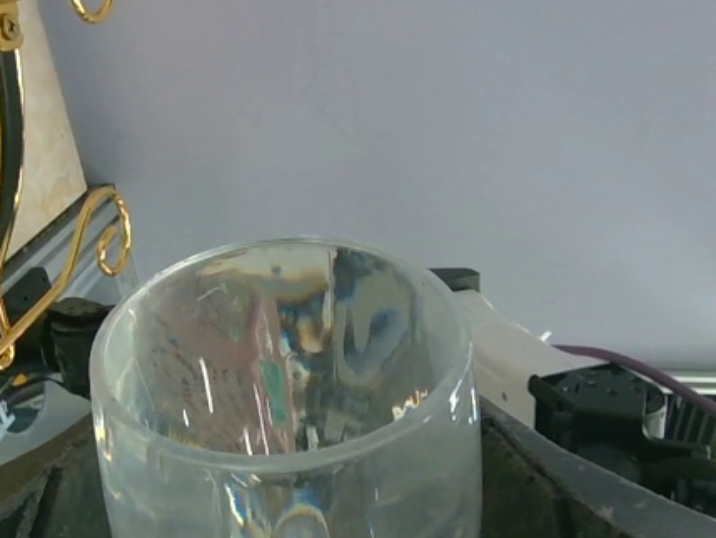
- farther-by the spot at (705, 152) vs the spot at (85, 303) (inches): 7.2
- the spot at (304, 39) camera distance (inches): 29.6
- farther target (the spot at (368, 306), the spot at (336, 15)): spot at (336, 15)
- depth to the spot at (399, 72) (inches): 30.0
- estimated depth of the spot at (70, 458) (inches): 3.8
